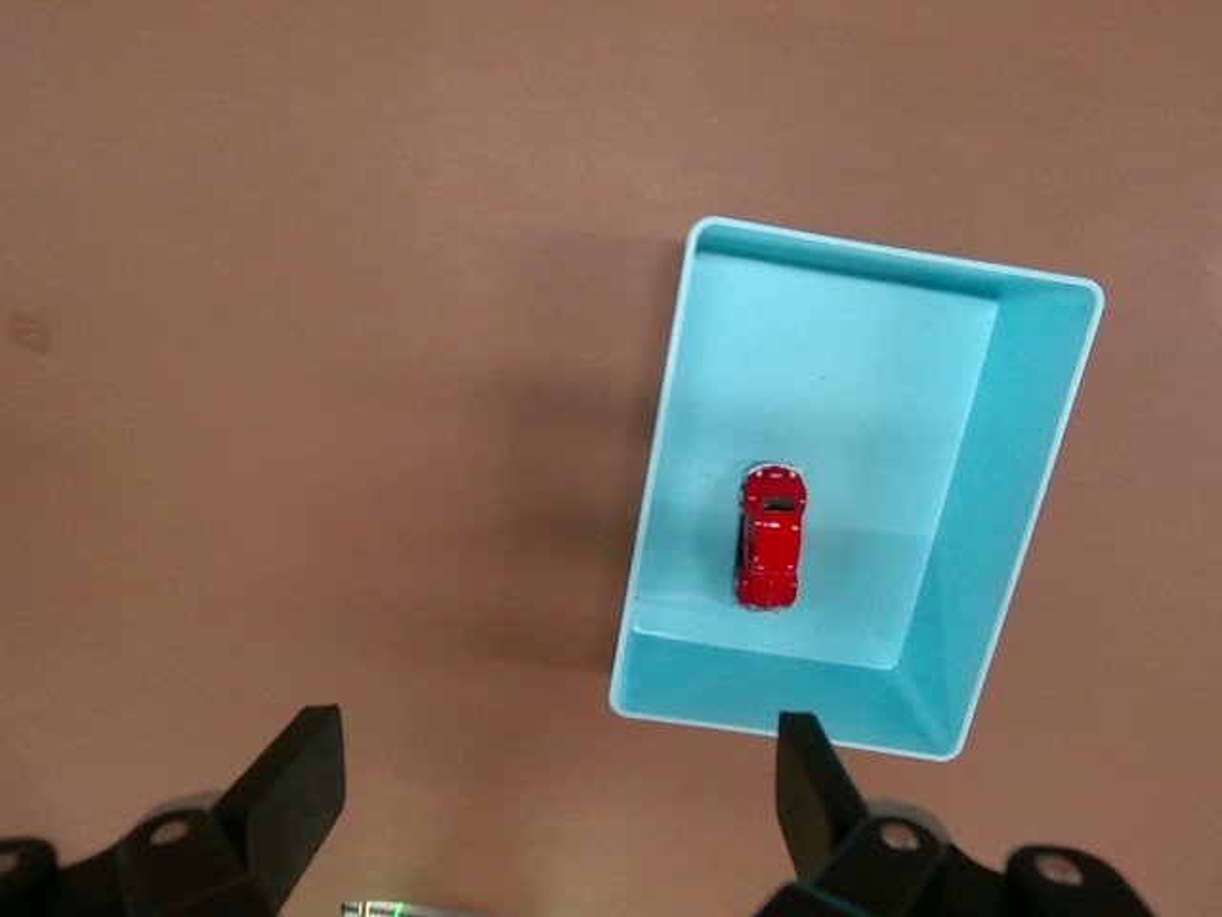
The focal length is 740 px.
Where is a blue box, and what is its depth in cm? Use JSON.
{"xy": [913, 377], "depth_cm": 52.5}
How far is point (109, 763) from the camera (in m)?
0.623
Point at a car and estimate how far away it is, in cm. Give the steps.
Pixel: (774, 488)
Endpoints: (765, 611), (776, 464)
Apparent span = √((776 - 765)² + (611 - 464)²) = 147 px
Real span ≈ 10.4 cm
Depth = focal length × real span / apparent span = 740 × 10.4 / 147 = 52.4 cm
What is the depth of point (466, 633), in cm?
58.4
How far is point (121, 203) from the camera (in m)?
0.506
